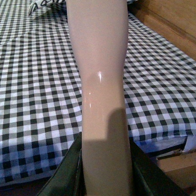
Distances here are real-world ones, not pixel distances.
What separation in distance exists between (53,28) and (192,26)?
1.355ft

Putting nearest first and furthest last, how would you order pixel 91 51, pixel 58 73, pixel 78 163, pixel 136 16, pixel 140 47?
pixel 78 163 → pixel 91 51 → pixel 58 73 → pixel 140 47 → pixel 136 16

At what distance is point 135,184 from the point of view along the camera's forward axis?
74 mm

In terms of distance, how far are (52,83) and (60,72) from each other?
0.040m

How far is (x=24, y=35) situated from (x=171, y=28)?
0.450 meters

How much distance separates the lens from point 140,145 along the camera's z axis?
0.989 ft

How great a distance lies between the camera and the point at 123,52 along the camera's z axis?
0.098 metres

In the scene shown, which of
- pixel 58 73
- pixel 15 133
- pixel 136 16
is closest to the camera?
pixel 15 133

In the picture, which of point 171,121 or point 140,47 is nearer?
point 171,121

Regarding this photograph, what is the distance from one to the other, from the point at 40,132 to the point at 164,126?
0.207 meters

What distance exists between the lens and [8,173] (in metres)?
0.239

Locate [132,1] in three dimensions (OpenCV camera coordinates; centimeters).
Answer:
(13.3, -37.2, 67.3)

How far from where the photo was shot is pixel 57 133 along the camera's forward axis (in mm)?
268

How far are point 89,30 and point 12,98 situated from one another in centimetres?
26.7

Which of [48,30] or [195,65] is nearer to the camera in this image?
[195,65]

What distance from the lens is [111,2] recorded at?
0.332 ft

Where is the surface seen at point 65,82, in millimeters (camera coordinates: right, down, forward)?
(-68, -31, 356)

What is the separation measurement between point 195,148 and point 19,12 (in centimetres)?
76.7

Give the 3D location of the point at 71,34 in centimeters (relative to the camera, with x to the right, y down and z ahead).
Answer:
(-1.6, -3.9, 10.5)

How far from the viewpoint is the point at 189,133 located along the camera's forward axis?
1.021ft

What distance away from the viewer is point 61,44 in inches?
19.20

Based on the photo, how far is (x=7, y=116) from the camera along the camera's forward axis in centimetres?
27.9
